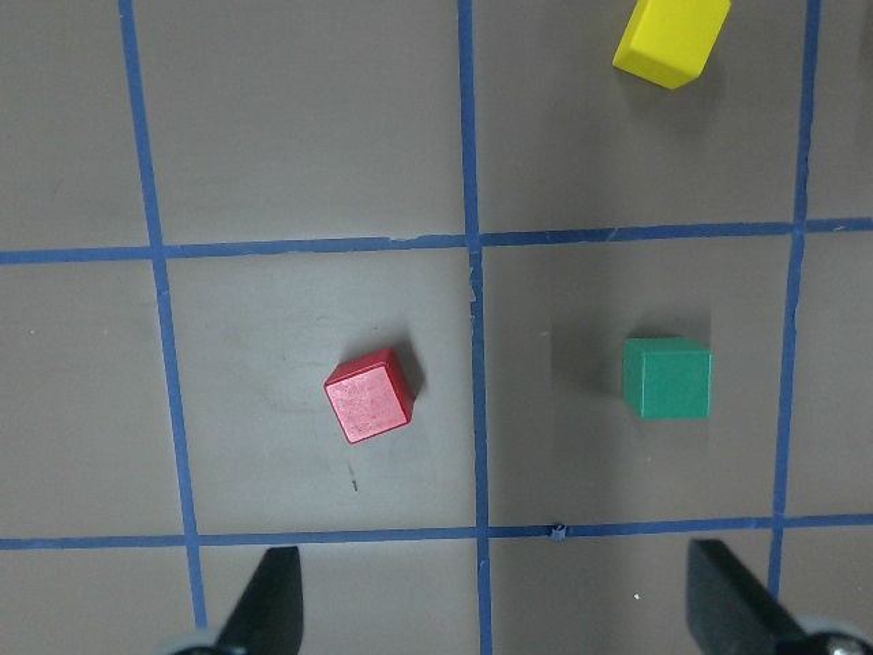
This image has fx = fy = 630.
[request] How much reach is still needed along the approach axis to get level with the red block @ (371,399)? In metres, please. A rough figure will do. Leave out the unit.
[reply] 0.29
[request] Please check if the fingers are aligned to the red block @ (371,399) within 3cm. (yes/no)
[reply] No.
